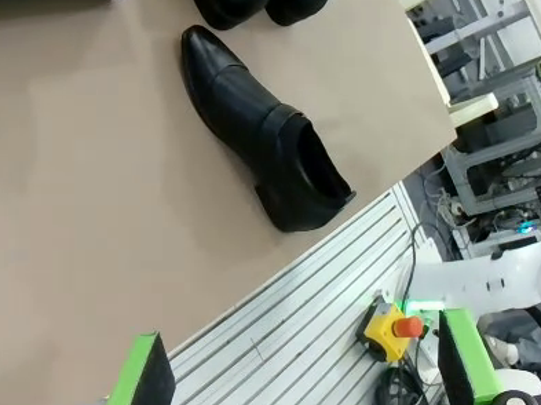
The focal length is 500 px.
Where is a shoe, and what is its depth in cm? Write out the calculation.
Pixel: (302, 190)
Edge pixels: (191, 26), (325, 222)
Apparent span = sqrt((325 - 191)**2 + (222 - 26)**2) = 237 px
Actual span ~ 27.1 cm
Depth = focal length * actual span / apparent span = 500 * 27.1 / 237 = 57.2 cm
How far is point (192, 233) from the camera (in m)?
0.514
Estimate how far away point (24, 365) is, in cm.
36.0
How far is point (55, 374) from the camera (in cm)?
37.7
